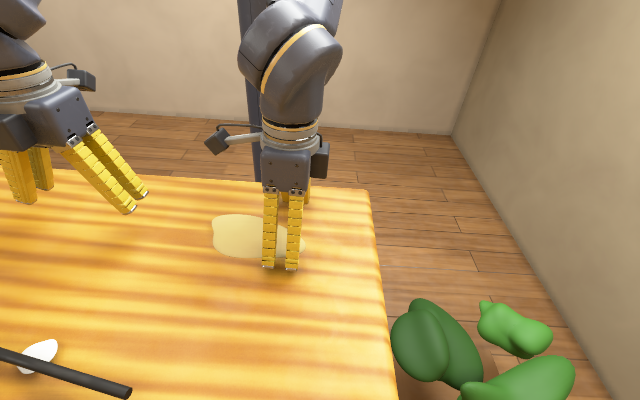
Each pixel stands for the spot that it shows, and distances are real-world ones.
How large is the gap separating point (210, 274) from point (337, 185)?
1.411 metres

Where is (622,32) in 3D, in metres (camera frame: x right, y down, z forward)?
(1.033, -0.572, 1.029)

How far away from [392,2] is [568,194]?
140.8 centimetres

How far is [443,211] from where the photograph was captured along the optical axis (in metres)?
1.644

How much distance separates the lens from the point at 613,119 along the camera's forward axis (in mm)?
1041

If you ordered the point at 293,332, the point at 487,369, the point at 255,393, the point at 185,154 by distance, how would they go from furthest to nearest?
1. the point at 185,154
2. the point at 487,369
3. the point at 293,332
4. the point at 255,393

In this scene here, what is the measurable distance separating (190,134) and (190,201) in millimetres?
1826

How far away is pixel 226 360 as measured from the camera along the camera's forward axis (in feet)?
1.018

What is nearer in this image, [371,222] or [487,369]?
[371,222]

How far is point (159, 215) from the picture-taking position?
1.519 ft

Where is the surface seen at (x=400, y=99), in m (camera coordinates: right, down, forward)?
(0.578, -0.722, 2.166)

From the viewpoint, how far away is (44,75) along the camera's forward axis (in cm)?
31.0

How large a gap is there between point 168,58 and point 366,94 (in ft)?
4.511

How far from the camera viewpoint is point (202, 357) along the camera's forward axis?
0.311 m

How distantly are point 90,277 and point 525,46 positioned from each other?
1960mm

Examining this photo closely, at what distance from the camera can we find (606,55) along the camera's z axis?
108.2cm

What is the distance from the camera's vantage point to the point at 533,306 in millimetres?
1226

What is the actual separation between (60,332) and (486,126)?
2.075 metres

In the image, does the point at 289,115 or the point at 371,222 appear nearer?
the point at 289,115

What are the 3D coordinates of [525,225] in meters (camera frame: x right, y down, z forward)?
(0.982, 0.122, 1.440)

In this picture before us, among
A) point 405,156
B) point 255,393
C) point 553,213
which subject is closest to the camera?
point 255,393

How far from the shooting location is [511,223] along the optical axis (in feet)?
5.063
